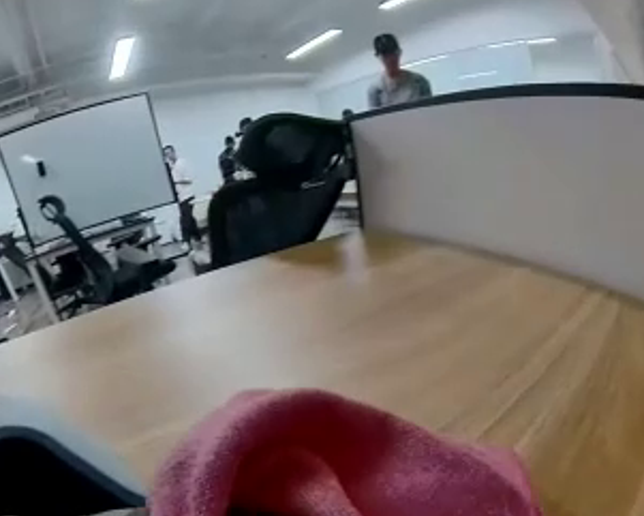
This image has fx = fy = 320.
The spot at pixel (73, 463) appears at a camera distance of 95 mm.
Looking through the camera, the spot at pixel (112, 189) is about 2134 mm away.
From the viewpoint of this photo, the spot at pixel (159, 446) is 172 mm away.
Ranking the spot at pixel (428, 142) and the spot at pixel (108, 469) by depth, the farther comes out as the spot at pixel (428, 142).
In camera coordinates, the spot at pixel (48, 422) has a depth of 104 mm.
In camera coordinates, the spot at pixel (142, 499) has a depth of 103 mm.
